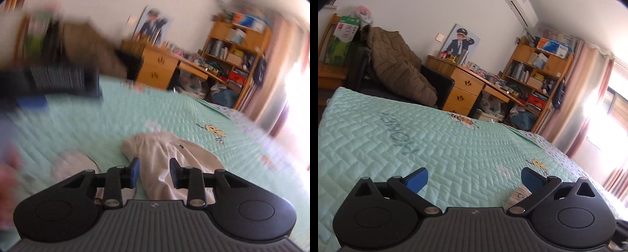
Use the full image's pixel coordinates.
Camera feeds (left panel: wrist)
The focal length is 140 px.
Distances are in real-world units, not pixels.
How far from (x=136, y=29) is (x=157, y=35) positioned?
322 mm

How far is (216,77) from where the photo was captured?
6.327ft

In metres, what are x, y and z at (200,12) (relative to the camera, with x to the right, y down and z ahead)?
(0.719, -1.846, 1.718)

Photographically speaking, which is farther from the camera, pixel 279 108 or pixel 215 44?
pixel 215 44

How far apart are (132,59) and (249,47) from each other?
176.0cm

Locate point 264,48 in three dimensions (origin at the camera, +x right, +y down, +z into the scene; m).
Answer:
(1.647, -1.187, 1.494)

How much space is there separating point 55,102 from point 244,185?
323 mm

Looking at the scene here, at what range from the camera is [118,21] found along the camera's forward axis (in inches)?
49.58

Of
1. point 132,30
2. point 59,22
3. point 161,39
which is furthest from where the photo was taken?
point 161,39

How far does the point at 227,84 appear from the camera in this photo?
73.44 inches

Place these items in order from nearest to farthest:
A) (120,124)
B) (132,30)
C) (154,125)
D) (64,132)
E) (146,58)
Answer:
(64,132), (120,124), (154,125), (146,58), (132,30)

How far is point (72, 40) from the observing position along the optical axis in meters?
0.831

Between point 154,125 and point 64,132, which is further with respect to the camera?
point 154,125

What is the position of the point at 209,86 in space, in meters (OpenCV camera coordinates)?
(0.818, -0.627, 2.066)

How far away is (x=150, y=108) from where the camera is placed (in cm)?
45.2

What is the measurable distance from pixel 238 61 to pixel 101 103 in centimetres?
217.6

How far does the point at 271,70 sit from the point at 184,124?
2146mm

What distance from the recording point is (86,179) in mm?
75

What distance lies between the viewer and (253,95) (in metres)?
1.771

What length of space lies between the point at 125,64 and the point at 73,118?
0.947 m

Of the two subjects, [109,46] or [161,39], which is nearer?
[109,46]

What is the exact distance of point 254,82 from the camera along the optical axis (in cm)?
172.5

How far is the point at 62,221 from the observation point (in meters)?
0.039
